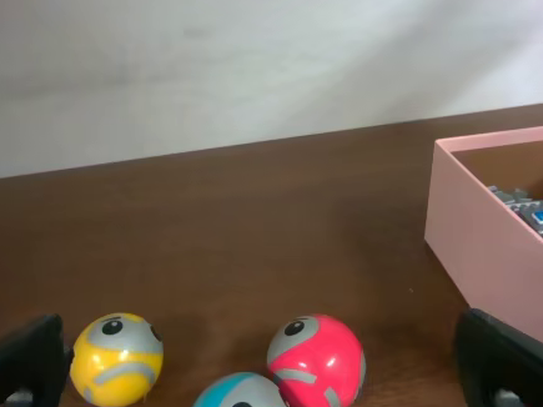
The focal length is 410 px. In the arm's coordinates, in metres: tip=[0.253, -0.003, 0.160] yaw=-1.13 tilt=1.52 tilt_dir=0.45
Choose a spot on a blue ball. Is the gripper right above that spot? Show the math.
Blue ball: pixel (242, 393)
Going straight down, the gripper lands: below the image
Offset right in the image: about -0.023 m
Offset up in the image: about 0.061 m
Image right, in the arm's axes = (cos(yaw), sin(yaw)) = (cos(-1.13), sin(-1.13)) = (0.427, -0.904)
Image up, in the arm's axes = (-sin(yaw), cos(yaw)) = (0.904, 0.427)
Move = offset right * image right + offset up * image up = -0.023 * (0.427, -0.904) + 0.061 * (0.904, 0.427) = (0.045, 0.047) m
New position = tip + move = (0.253, -0.003) + (0.045, 0.047) = (0.298, 0.044) m
Length of the move = sqrt(0.045^2 + 0.047^2) = 0.065 m
Lined up (within 0.02 m)? 0.065 >= 0.02, so no
